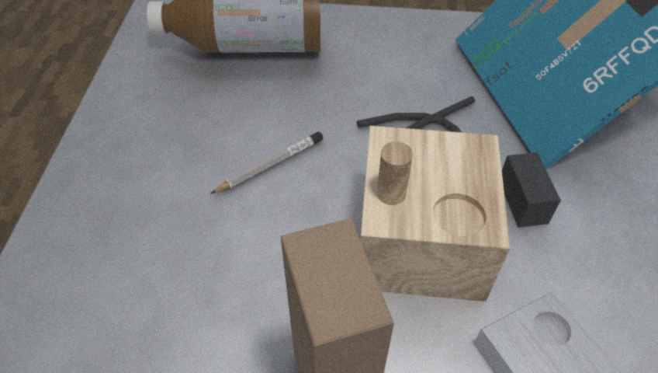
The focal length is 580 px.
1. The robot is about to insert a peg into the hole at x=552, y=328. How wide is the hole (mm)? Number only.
23
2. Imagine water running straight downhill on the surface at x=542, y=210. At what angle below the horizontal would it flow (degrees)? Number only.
90
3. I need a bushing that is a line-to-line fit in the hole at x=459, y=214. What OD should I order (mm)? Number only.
33
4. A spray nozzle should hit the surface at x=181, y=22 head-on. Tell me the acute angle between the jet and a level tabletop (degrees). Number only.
22
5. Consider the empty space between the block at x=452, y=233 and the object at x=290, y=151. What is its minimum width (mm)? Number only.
58
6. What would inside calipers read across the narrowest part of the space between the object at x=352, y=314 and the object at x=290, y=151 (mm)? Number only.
145
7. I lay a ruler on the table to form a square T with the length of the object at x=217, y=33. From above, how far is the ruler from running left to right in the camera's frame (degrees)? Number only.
89
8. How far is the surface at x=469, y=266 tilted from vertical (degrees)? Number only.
0
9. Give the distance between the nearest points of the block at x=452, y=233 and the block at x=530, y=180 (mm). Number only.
20
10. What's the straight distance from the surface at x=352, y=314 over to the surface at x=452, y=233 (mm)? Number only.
136
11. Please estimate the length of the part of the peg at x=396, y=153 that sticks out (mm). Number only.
39
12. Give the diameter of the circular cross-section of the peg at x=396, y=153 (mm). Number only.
19
